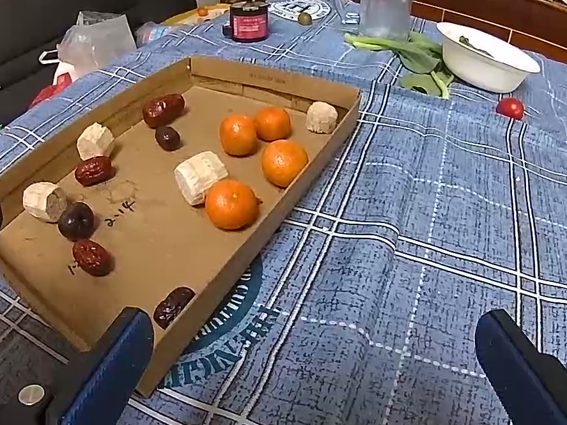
<question>Taking the white bowl at x=488, y=62 as the starting point, is the tray at x=165, y=245 up or down in the frame?
a) up b) down</question>
<answer>b)</answer>
<question>In the picture, would the orange at x=232, y=204 be moved right or left to get to the white bowl at x=488, y=62?
a) right b) left</question>
<answer>a)</answer>
<question>Measured from the camera, is the orange at x=232, y=204 closer or farther than the small red fruit at x=509, y=106?
a) farther b) closer</question>
<answer>b)</answer>
<question>I need the tray at x=165, y=245 at the small red fruit at x=509, y=106. Do I move it left or right in the picture?
a) left b) right</question>
<answer>b)</answer>
<question>With respect to the orange at x=232, y=204, where is the white bowl at x=488, y=62 in depth from the camera: farther or closer?
a) farther b) closer</question>
<answer>a)</answer>
<question>In the photo, compared with the orange at x=232, y=204, is the small red fruit at x=509, y=106 down or up?
a) down b) up</question>
<answer>b)</answer>
<question>If the fingers spread to 2 centimetres, is the orange at x=232, y=204 narrow enough for them?
a) Yes b) No</question>
<answer>b)</answer>
